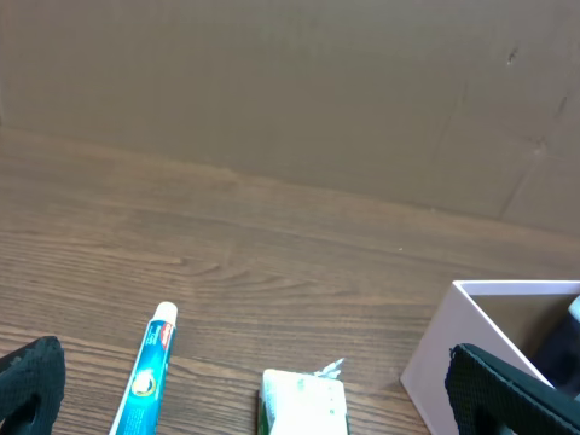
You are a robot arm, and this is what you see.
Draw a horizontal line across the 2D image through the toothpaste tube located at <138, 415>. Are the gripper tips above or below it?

In the 2D image, the gripper tips are above the toothpaste tube located at <138, 415>.

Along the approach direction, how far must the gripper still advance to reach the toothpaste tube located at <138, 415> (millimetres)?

Roughly 90 mm ahead of the tips.

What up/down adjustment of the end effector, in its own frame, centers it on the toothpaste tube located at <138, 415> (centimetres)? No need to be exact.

The gripper should go 14 cm down.

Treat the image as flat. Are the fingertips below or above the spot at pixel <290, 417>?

In the image, the fingertips are above the spot at pixel <290, 417>.

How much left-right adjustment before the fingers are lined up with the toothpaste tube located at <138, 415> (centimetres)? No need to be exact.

Should be 7 cm to the left.

